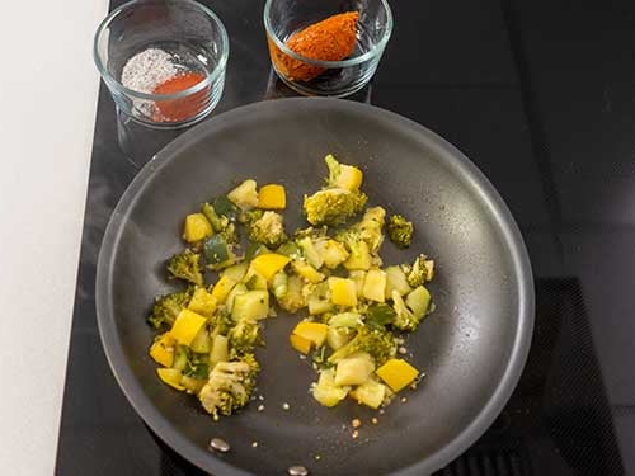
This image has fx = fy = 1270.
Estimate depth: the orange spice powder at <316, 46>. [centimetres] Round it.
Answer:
90 cm
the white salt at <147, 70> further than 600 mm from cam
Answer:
Yes
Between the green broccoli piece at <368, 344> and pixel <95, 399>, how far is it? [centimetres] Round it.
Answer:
18 cm
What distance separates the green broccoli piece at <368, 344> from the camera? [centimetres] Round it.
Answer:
80 cm
